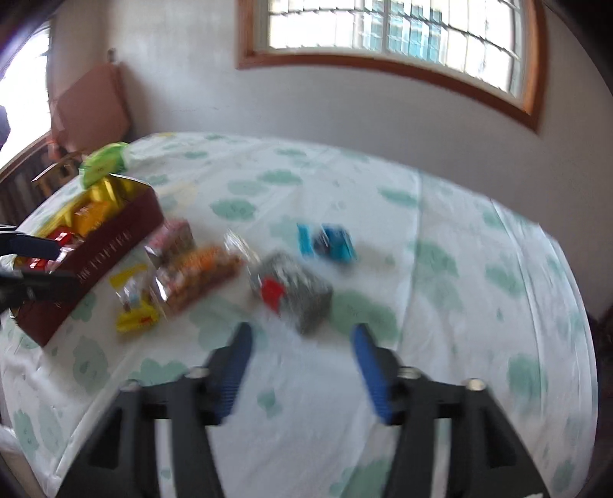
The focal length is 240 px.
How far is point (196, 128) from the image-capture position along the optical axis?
132.9cm

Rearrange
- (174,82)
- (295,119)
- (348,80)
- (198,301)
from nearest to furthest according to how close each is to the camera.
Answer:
(198,301) < (348,80) < (295,119) < (174,82)

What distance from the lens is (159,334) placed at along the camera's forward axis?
0.512 ft

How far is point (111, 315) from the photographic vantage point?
16.2 centimetres

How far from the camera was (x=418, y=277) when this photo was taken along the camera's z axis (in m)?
0.204

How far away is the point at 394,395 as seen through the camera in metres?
0.069

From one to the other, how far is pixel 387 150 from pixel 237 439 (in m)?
1.142

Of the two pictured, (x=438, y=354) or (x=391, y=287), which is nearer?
(x=438, y=354)

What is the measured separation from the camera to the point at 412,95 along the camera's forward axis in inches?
28.80

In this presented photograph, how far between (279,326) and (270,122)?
1262 millimetres

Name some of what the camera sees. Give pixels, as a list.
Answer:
- wood-framed window [402, 34]

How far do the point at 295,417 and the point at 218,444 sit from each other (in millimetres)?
53

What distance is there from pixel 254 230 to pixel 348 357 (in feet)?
0.525

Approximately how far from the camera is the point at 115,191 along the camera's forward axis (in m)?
0.291

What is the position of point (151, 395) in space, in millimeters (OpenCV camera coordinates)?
(-53, 46, 61)

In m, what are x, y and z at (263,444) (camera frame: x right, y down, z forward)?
(-0.023, 0.107, 0.109)

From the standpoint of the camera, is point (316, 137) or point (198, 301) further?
point (316, 137)

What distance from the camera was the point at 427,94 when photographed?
69.4 cm
